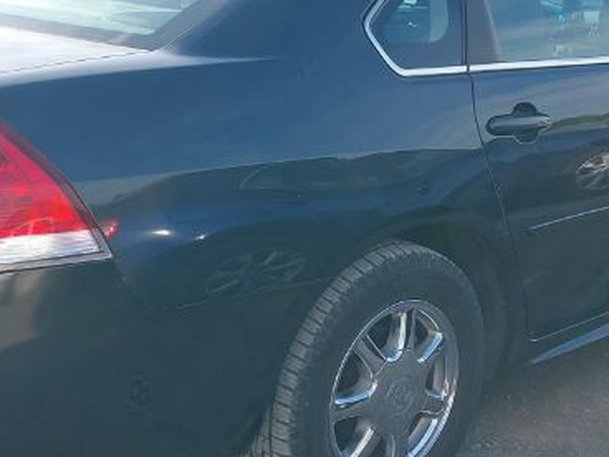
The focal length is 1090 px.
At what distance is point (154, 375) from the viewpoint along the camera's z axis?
2350 mm

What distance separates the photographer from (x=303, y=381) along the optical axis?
259cm

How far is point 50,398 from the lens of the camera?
223 centimetres

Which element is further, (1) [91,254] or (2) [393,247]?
(2) [393,247]

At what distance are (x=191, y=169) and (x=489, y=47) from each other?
3.61 feet

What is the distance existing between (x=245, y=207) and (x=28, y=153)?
1.58ft

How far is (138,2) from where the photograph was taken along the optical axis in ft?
9.22

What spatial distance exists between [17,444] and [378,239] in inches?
38.6

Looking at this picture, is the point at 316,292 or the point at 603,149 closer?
the point at 316,292

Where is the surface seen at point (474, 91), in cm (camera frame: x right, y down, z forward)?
(46, -37, 292)

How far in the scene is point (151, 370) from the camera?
7.67ft

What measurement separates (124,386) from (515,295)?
4.26 ft

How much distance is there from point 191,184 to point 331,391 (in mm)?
682

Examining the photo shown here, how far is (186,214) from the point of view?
230 centimetres

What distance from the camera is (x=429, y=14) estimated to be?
2923 mm

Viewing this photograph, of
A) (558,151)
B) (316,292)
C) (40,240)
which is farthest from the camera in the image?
(558,151)

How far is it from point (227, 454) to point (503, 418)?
1262 mm

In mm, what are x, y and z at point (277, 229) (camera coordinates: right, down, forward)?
(-60, 2, 2448)

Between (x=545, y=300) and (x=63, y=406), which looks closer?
(x=63, y=406)

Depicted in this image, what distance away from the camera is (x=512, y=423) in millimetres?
3527

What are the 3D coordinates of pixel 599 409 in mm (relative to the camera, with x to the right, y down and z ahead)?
(998, 612, 3638)

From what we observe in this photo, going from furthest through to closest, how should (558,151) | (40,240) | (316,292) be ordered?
(558,151) → (316,292) → (40,240)

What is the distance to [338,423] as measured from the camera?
285 centimetres
